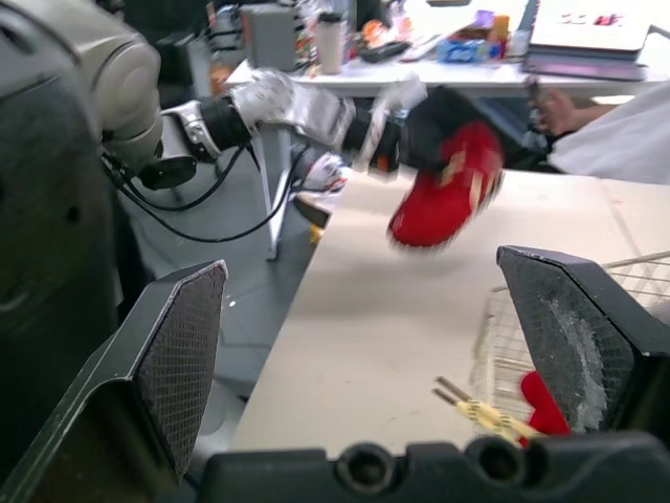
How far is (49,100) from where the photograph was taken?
0.702ft

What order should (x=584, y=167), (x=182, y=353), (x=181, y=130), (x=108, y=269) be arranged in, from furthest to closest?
(x=584, y=167) > (x=181, y=130) > (x=108, y=269) > (x=182, y=353)

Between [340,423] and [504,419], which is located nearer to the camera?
[504,419]

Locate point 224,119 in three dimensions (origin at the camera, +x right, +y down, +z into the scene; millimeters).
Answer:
(-111, -130, 404)

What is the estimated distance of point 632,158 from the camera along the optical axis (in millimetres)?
852

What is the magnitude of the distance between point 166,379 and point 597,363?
72 millimetres

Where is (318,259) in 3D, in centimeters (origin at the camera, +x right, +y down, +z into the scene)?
(-2.1, 0.9, 47.9)

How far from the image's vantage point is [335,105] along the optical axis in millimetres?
419

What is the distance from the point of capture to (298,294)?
1.439 feet

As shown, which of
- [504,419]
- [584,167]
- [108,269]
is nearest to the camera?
[504,419]

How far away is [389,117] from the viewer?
0.42m

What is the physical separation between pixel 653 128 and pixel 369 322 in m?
0.89

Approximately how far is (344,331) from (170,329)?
33.5 centimetres

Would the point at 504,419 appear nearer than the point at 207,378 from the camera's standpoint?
No

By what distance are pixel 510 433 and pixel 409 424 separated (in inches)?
6.63

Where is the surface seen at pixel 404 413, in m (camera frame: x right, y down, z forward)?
(0.055, 0.131, 0.329)

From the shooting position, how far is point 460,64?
144.2 cm

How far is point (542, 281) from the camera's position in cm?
8.4

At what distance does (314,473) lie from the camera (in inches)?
1.89

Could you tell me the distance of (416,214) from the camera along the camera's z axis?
1.346 ft

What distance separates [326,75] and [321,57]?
0.06 metres

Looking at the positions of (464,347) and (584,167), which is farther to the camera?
(584,167)

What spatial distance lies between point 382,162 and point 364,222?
0.12 meters
